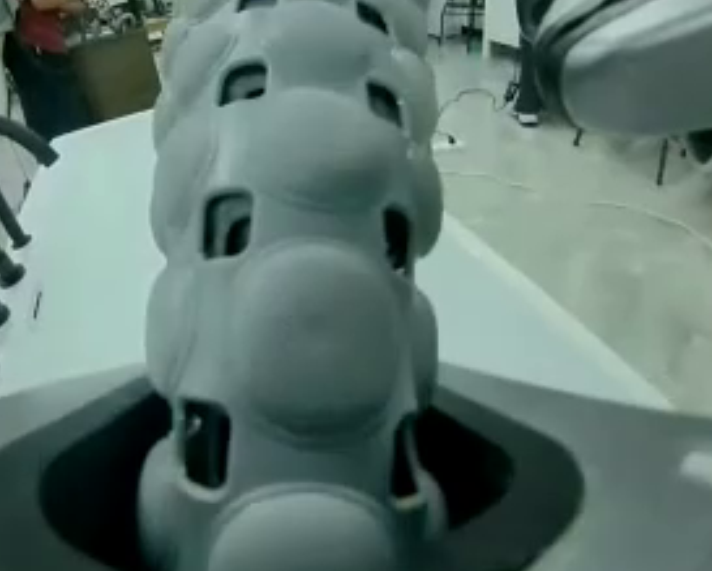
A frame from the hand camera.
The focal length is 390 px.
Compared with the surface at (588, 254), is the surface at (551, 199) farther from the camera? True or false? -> True.
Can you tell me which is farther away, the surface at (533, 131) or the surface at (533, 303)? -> The surface at (533, 131).
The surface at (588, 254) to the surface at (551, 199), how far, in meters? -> Approx. 0.31 meters.
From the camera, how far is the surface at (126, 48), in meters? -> Approx. 1.29 meters.
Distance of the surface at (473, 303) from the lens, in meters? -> Approx. 0.50 meters.
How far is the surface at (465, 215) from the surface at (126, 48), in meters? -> Approx. 1.60 meters.
